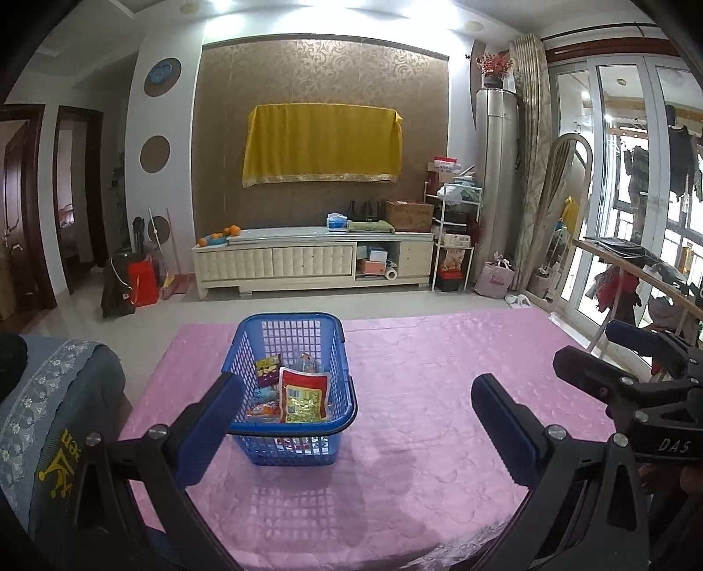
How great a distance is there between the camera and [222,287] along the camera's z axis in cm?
184.2

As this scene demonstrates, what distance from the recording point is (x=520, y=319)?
733mm

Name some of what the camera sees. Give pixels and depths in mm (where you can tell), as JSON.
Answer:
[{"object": "pink quilted tablecloth", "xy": [439, 373], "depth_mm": 529}, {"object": "grey-blue cushioned seat", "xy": [53, 395]}, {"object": "white TV cabinet", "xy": [307, 259], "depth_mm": 1746}, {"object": "blue plastic basket", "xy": [338, 346], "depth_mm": 406}]

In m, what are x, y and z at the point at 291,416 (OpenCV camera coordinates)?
(-0.088, 0.170, 0.343)

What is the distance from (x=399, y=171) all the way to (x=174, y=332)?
74.57 inches

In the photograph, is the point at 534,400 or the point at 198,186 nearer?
the point at 534,400

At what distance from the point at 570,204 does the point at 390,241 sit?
2538 millimetres

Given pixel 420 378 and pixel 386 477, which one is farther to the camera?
pixel 420 378

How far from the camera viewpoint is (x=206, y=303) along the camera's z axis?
1.639 m

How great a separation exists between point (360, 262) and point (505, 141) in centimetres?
147.7

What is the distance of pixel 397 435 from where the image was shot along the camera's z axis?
383 millimetres

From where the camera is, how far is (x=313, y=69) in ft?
4.782

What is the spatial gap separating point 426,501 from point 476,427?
17.2 centimetres

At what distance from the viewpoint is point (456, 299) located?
6.142 ft

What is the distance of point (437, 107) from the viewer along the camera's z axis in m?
1.738

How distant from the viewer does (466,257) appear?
1.925 m

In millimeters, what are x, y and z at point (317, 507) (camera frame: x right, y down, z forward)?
(-48, 272, 262)

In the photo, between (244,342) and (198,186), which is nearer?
(244,342)
